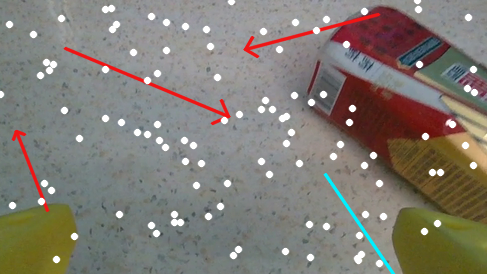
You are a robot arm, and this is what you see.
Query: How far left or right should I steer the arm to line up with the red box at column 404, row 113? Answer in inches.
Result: Right by 3.3 inches
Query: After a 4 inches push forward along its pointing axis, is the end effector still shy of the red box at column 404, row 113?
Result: No
